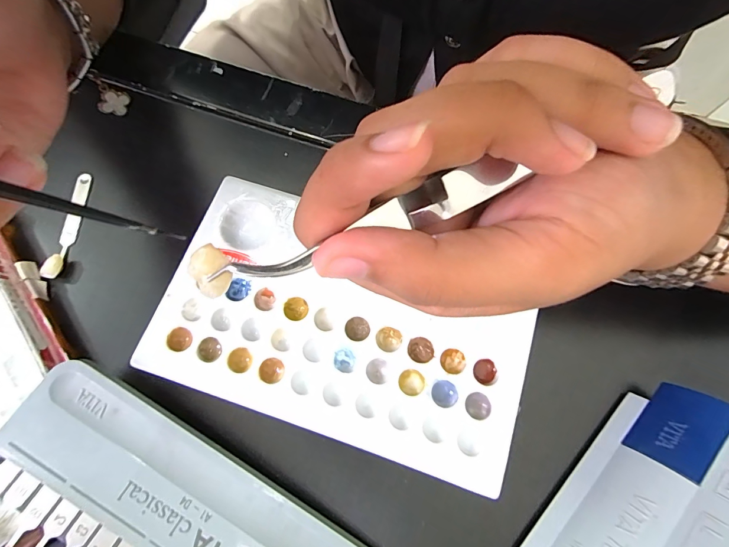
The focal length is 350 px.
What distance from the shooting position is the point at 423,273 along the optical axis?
0.246ft

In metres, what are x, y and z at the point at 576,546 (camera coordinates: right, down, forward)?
(0.072, 0.092, 0.120)

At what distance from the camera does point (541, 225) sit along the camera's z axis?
0.255 feet

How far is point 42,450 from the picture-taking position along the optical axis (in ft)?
0.410

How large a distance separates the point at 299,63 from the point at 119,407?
1.088 feet

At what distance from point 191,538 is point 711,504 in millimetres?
169

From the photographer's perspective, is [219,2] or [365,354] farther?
[219,2]

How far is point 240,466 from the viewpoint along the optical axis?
13.2cm

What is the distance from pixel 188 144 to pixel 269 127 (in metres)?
0.105

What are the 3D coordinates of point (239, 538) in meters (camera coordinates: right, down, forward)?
(-0.044, 0.093, 0.124)

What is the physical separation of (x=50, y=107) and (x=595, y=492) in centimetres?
23.3

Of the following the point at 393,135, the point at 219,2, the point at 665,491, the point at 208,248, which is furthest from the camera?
the point at 219,2

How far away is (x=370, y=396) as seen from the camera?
14.0 cm

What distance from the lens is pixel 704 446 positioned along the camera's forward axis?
12.0cm

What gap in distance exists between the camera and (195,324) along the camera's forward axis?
149 millimetres

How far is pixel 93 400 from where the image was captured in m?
0.131

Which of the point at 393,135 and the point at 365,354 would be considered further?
the point at 365,354

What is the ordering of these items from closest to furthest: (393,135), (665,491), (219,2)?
(393,135) → (665,491) → (219,2)

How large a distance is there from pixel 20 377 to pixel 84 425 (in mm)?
39

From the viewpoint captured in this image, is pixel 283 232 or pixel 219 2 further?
pixel 219 2

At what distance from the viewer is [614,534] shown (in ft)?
0.380

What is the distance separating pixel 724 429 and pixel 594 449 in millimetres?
40

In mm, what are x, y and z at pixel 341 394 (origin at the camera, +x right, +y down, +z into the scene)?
(-9, 48, 140)
